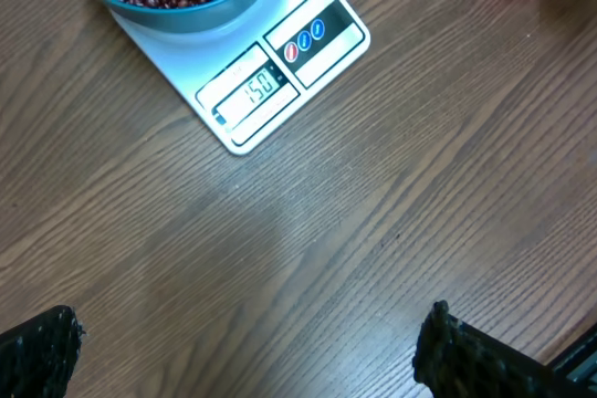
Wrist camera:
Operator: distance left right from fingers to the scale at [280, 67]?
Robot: 2.1 centimeters right, approximately.
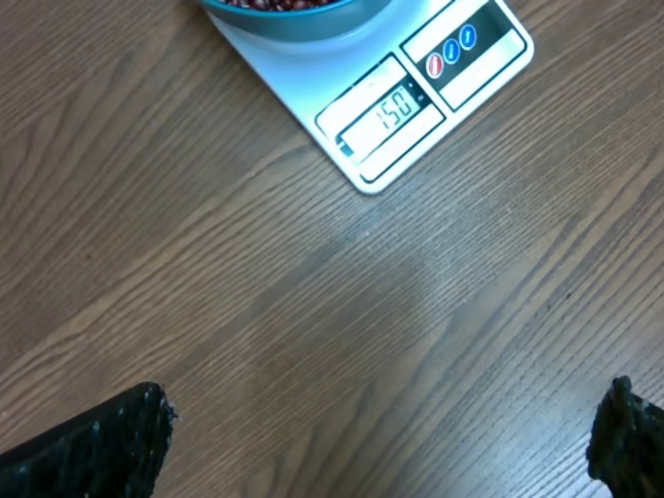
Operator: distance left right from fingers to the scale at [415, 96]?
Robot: 1.7 centimeters right, approximately.
